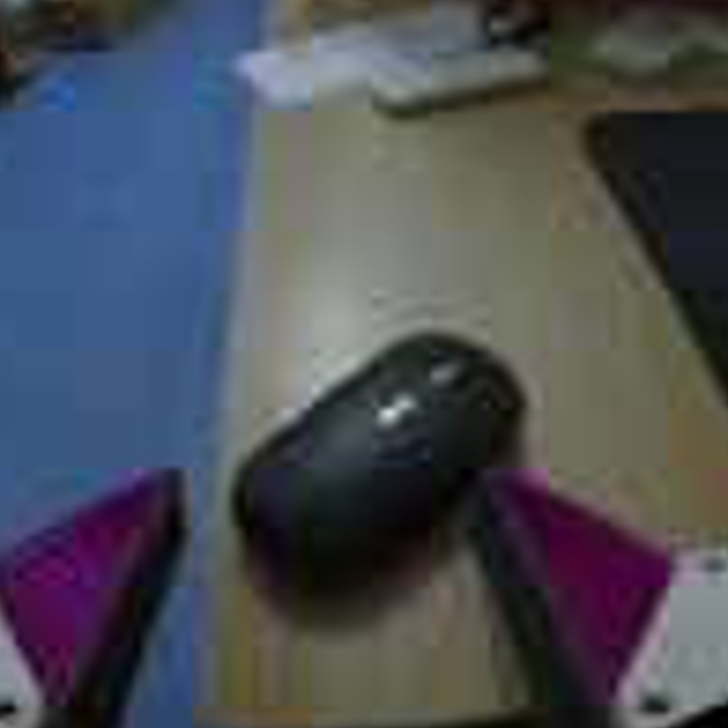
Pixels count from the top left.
The straight-line distance between the surface at (568,204) and the surface at (182,107) is 185.4 centimetres.
The depth at the surface at (78,174) is 165.6 centimetres.
Comparing how far the surface at (672,226) and the surface at (40,167) are from the camera, the nearer is the surface at (672,226).
The camera's distance to the surface at (516,598) comes out to 12.3 centimetres.
